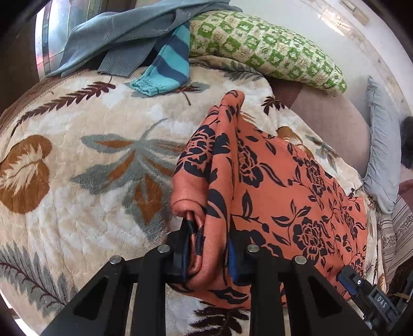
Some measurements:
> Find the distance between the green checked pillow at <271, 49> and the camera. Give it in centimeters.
28.2
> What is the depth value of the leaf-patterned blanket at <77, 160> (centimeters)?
14.0
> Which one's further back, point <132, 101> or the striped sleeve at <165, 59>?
striped sleeve at <165, 59>
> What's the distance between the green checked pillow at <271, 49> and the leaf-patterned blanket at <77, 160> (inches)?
18.5
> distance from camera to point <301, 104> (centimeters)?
41.5
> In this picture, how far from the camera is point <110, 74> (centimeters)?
23.3
